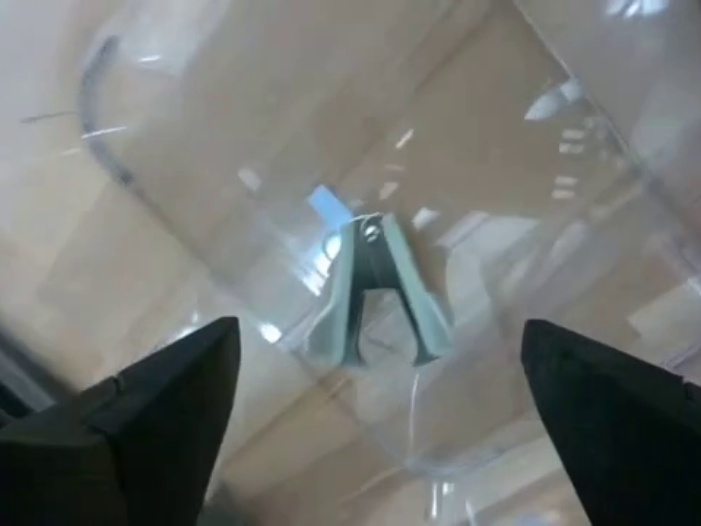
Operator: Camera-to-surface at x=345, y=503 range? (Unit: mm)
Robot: approx. 241 mm
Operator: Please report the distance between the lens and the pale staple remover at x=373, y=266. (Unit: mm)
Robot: approx. 182 mm
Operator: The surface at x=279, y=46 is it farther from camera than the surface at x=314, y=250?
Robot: no
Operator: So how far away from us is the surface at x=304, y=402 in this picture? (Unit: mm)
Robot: approx. 221 mm
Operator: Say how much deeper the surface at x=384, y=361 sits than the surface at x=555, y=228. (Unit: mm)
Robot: approx. 34 mm
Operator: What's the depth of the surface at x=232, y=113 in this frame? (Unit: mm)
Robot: approx. 176 mm
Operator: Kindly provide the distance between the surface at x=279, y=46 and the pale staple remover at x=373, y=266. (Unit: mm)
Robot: approx. 86 mm
